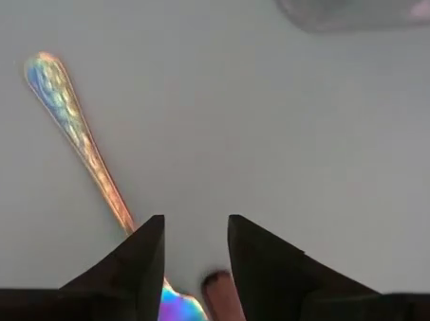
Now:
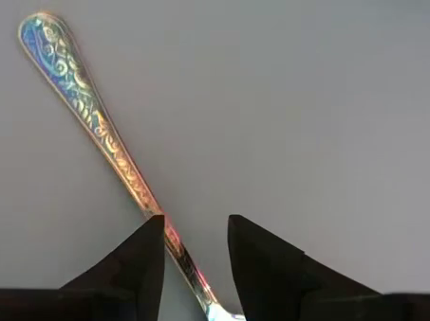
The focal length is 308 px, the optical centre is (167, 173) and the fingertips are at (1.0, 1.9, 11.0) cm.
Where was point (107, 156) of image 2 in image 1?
[90, 172]
